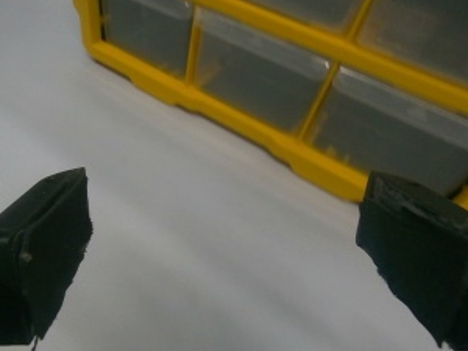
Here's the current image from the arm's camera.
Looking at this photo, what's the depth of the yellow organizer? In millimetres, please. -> It's 232 mm away.
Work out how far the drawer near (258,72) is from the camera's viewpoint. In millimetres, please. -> I'd say 282 mm.
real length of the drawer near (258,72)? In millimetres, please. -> I'd put the drawer near (258,72) at 108 mm.
